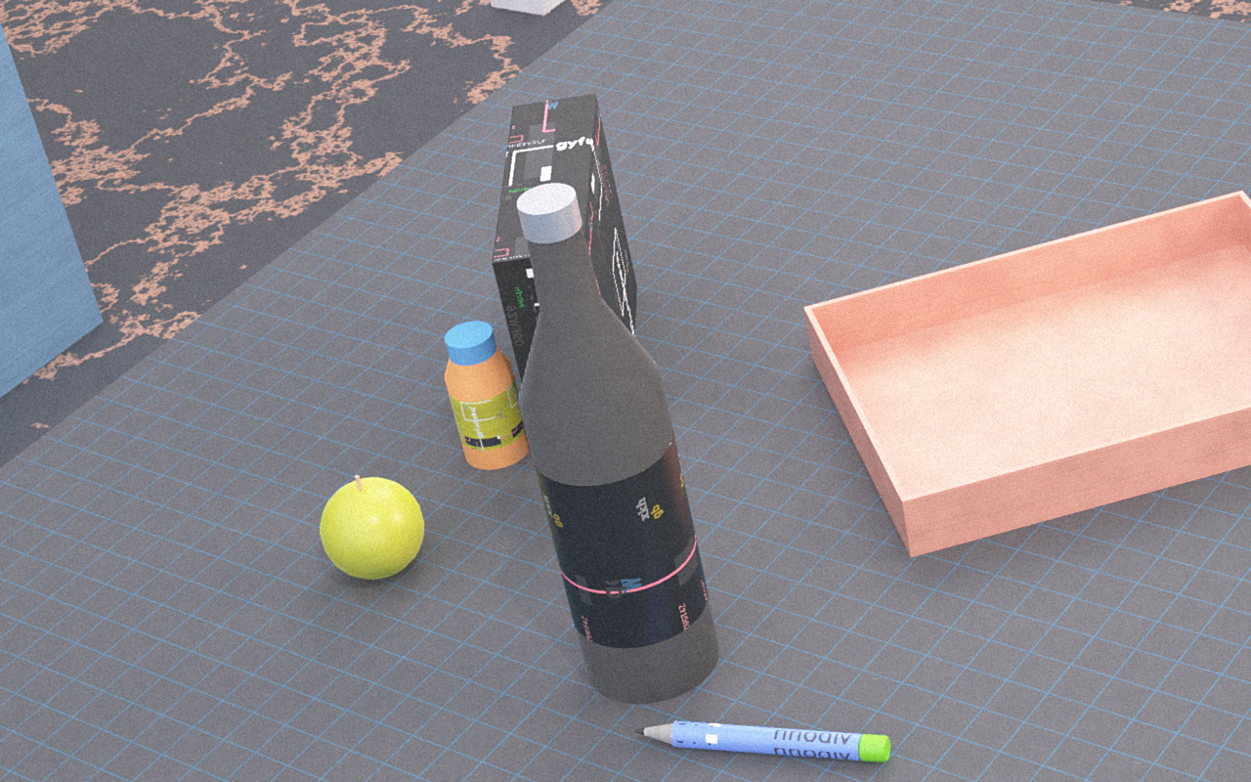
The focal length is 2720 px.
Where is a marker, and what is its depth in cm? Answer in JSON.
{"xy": [772, 741], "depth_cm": 143.2}
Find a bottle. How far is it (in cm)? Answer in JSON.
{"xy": [610, 475], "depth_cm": 140.9}
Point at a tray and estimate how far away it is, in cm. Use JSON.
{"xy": [1049, 373], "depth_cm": 167.8}
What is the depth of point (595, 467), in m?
1.405
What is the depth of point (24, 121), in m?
3.414
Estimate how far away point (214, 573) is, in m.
1.671
